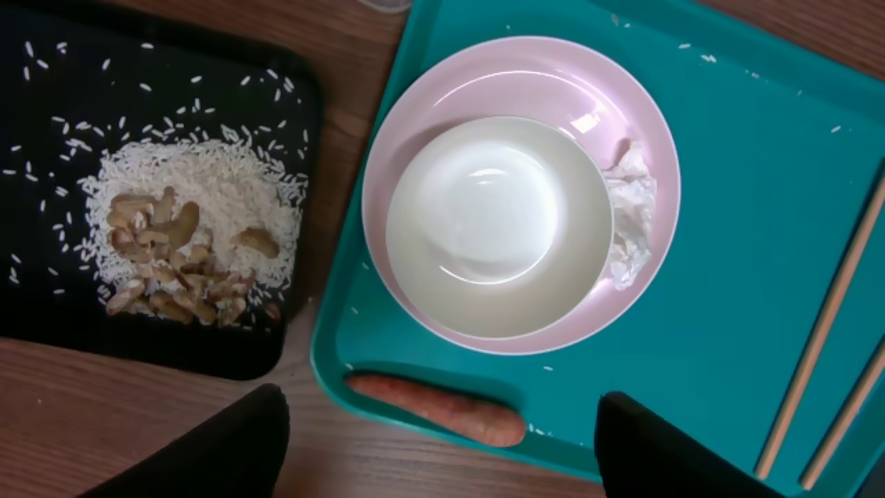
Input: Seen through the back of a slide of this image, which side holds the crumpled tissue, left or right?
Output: Left.
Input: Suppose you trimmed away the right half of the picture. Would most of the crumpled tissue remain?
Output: No.
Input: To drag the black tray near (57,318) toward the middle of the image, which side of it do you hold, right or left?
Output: Right.
